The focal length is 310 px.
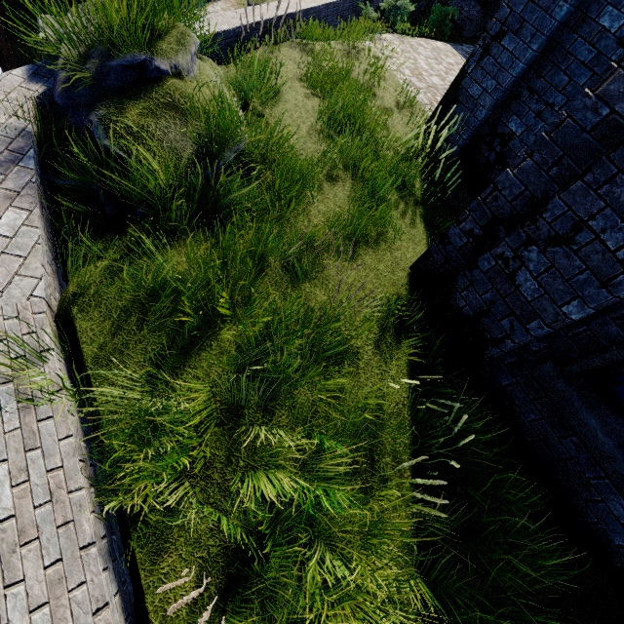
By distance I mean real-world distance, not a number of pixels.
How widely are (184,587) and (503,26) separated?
828 centimetres

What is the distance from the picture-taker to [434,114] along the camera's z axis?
21.0ft

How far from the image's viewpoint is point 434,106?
26.8 feet

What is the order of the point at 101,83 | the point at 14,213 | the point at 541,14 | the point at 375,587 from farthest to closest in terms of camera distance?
the point at 541,14 > the point at 101,83 > the point at 14,213 > the point at 375,587

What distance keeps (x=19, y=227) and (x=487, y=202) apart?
471 cm

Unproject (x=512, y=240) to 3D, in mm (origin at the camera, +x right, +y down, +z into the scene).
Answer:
(1958, -700, 3049)

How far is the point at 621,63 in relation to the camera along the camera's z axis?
7.61ft

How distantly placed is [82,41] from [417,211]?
195 inches

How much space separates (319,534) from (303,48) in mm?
9303

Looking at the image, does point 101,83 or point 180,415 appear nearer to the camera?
point 180,415

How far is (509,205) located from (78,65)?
485cm

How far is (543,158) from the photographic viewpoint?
284 centimetres

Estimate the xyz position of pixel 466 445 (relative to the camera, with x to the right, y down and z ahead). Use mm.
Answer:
(1682, 1449, 3396)

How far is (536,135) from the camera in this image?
5.27 metres

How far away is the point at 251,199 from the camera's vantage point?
406 cm

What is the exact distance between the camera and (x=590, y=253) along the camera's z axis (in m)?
2.58

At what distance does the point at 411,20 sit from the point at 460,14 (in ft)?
7.91

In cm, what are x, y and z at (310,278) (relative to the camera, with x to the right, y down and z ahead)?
(-2, -41, 378)

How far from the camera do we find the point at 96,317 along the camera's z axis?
9.38 feet

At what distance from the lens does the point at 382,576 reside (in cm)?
229

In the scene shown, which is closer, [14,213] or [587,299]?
[587,299]

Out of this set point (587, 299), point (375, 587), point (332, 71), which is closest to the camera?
point (375, 587)
